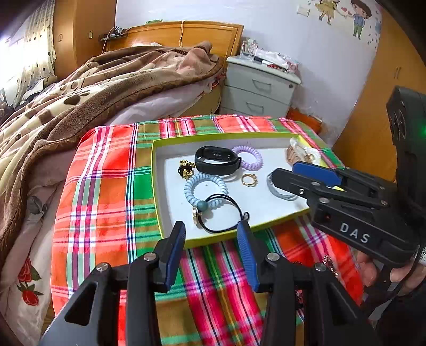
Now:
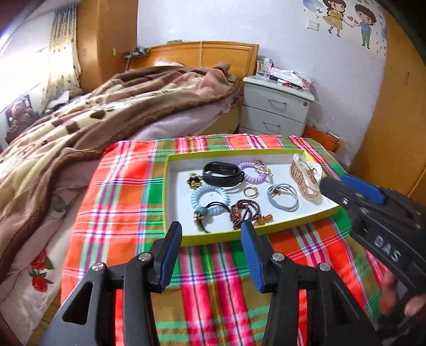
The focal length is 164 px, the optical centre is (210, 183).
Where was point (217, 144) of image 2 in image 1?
[206, 127]
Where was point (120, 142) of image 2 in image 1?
[97, 128]
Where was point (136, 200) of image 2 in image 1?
[120, 196]
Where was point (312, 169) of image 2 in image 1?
[309, 155]
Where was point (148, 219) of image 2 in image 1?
[137, 219]
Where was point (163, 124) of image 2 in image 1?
[142, 106]
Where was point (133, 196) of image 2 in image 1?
[116, 192]
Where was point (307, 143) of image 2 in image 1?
[297, 126]
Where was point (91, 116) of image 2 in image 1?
[65, 103]
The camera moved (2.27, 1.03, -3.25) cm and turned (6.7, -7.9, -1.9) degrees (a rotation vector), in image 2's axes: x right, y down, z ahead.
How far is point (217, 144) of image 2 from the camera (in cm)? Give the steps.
In image 1: (206, 127)
Lens distortion: small
Corrected for the turn = (206, 127) rotated by (-6.7, 7.9, 1.9) degrees = (230, 148)
Disparity in x = 230 − 217 = 13 px
Pixels from centre = 230 − 210 = 20 px
Depth = (focal length × move right − pixels from centre × move ahead) / disparity = (164 × 2.27 − 20 × (-3.25)) / 13 = (372.28 − (-65)) / 13 = 437.28 / 13 = 33.6 cm
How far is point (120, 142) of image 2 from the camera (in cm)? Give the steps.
In image 1: (97, 128)
Lens distortion: too large to triangulate
Depth by eye ≈ 32.5 cm
